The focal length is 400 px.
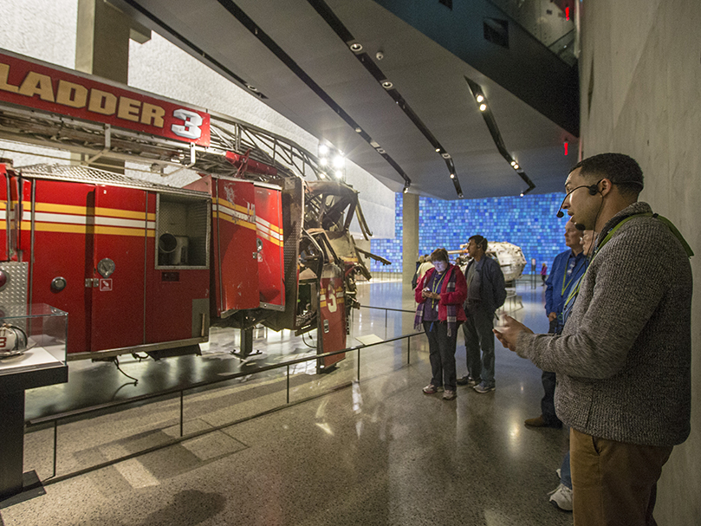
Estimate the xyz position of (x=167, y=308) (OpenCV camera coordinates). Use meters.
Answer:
(-2.05, 0.51, 4.47)

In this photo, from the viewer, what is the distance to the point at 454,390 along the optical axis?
4.89 meters

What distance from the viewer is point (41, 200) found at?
3709 mm

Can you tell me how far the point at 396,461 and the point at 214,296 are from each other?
114 inches

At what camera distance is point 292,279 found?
19.1ft

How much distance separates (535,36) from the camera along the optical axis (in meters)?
9.44

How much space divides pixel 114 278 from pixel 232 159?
278 cm

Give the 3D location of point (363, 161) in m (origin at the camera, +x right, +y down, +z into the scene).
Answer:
(0.51, -4.02, 15.81)

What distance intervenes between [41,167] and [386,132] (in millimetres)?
9787

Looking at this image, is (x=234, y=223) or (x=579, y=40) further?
(x=579, y=40)

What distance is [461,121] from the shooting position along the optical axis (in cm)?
1097

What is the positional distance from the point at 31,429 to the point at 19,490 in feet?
3.59

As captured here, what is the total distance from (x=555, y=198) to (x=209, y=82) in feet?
71.6

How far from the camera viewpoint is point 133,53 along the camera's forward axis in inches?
489

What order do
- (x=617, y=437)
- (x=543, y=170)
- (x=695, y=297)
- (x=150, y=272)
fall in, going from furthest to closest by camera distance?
(x=543, y=170) > (x=150, y=272) > (x=695, y=297) > (x=617, y=437)

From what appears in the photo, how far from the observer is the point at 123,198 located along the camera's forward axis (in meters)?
4.14

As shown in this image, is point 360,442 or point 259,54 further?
point 259,54

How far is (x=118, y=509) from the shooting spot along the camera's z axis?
271 cm

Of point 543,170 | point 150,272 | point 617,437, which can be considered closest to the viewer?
point 617,437

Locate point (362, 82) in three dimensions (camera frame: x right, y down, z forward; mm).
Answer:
(273, -4078, 9031)

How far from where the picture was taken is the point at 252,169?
659cm

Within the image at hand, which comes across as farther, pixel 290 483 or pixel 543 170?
pixel 543 170

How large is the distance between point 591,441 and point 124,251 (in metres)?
4.30
